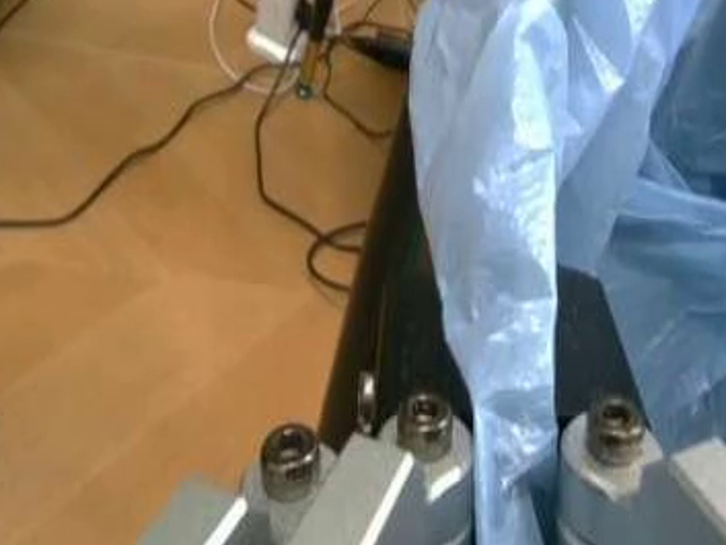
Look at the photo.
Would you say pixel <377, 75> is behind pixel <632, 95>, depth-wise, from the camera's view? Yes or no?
yes

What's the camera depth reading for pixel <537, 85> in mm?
103

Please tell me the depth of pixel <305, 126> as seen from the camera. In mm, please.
1159

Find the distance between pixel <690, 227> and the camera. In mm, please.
171

